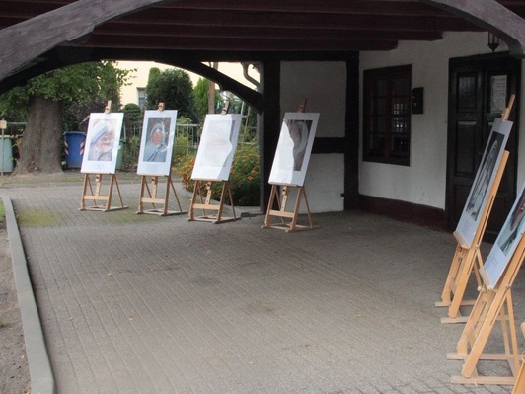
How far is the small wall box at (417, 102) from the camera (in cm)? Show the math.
Edge pixels: (417, 86), (417, 114)
Actual size ≈ 38.5 cm
Apparent size = 114 − 86 = 28 px
Focal length ≈ 780 px
Depth = focal length × actual size ÷ apparent size = 780 × 38.5 ÷ 28 = 1072.5 cm
